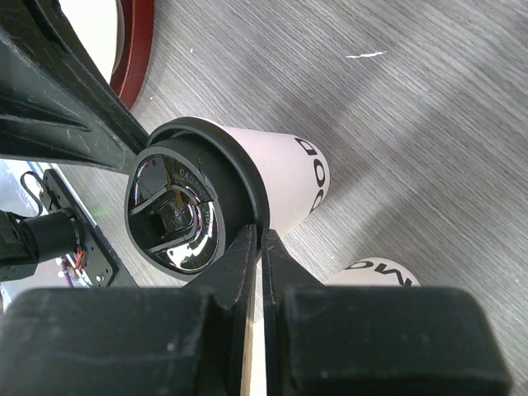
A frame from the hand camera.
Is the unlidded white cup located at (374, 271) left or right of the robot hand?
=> Right.
